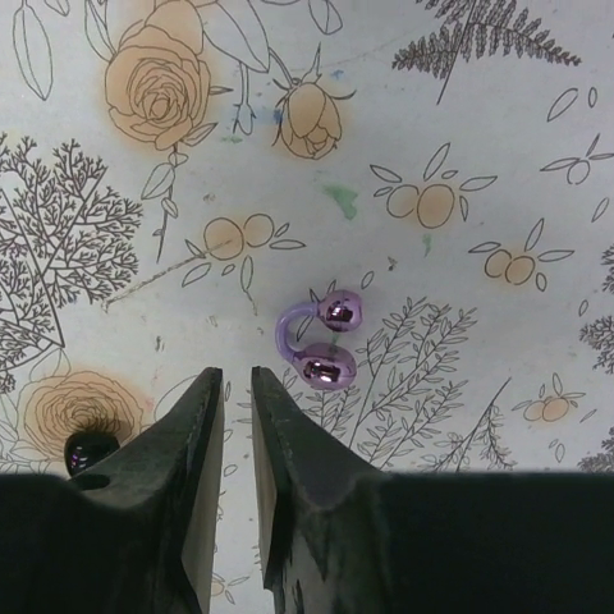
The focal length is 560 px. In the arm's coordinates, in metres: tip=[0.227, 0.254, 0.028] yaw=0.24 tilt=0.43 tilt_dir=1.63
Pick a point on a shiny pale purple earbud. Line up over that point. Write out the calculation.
Shiny pale purple earbud: pixel (322, 363)
Where the gripper would land: (230, 335)
Error right in the image ≈ 0.027 m
Error up in the image ≈ -0.004 m
Image right, in the arm's axes = (cos(yaw), sin(yaw)) = (cos(0.24), sin(0.24)) = (0.971, 0.238)
Image up, in the arm's axes = (-sin(yaw), cos(yaw)) = (-0.238, 0.971)
Move = error right · image right + error up · image up = 0.027 · (0.971, 0.238) + (-0.004) · (-0.238, 0.971) = (0.027, 0.003) m
Goal = tip + move = (0.227, 0.254) + (0.027, 0.003) = (0.254, 0.257) m
Distance to move = √(0.027² + 0.003²) = 0.027 m
Lined up before moving (within 0.02 m)? 0.027 ≥ 0.02, so no
